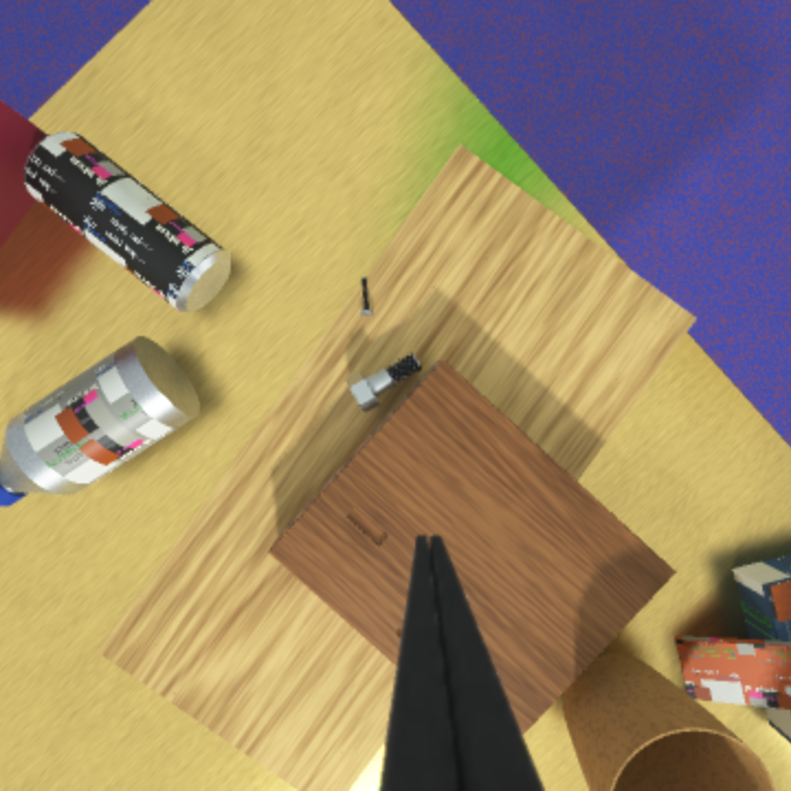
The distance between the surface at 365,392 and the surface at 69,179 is 23cm.
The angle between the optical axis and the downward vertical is 3 deg.
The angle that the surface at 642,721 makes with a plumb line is 3 deg.
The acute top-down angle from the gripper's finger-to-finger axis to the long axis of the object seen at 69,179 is 38 deg.
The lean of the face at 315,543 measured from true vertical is 90 deg.
